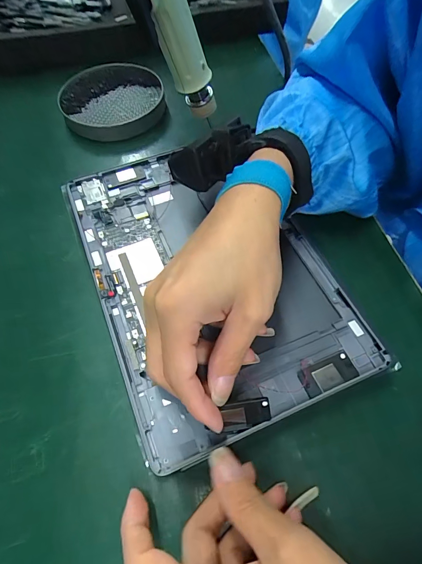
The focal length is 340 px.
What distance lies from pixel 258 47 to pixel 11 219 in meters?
0.389

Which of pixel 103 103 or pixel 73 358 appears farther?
pixel 103 103

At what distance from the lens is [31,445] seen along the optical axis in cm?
21.9

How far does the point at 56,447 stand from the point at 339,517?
17.8 cm

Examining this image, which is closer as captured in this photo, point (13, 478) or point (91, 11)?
point (13, 478)

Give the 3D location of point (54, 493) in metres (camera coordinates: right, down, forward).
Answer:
(-0.096, 0.129, 0.207)

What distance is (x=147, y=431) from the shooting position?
203 millimetres

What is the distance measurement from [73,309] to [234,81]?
414 mm

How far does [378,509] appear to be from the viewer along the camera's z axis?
0.658 feet

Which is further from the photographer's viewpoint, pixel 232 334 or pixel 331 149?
pixel 331 149

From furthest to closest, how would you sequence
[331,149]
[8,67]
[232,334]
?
[8,67] > [331,149] > [232,334]

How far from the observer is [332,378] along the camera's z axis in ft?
0.715

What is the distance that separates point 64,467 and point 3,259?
183 mm

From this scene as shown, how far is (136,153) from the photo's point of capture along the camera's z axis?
36.4cm

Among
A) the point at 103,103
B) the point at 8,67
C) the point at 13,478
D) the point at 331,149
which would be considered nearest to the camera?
the point at 13,478

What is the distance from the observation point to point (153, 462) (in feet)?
0.633

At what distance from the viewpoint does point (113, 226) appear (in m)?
0.288

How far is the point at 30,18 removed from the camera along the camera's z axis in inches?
17.73

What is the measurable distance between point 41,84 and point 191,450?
1.575 ft

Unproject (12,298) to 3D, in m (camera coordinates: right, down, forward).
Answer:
(-0.161, 0.014, 0.274)

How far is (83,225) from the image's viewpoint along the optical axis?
0.288 meters

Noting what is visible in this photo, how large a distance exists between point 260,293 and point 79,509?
0.170 metres

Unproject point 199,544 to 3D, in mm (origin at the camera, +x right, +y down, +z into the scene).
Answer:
(-5, 128, 166)
